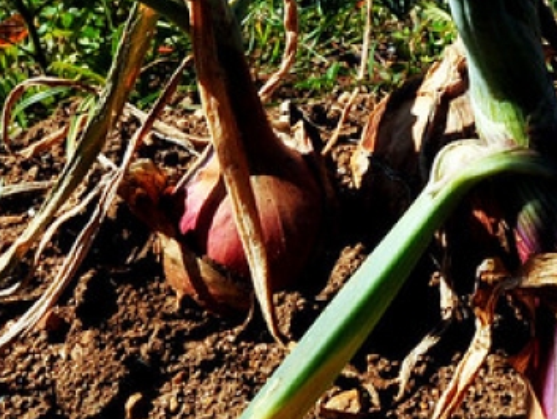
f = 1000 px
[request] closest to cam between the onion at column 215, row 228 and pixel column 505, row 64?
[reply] Pixel column 505, row 64
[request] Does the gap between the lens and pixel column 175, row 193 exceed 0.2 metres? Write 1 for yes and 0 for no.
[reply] 1
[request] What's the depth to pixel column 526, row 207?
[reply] Approximately 20.5 centimetres
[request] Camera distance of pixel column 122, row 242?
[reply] Approximately 29.4 centimetres
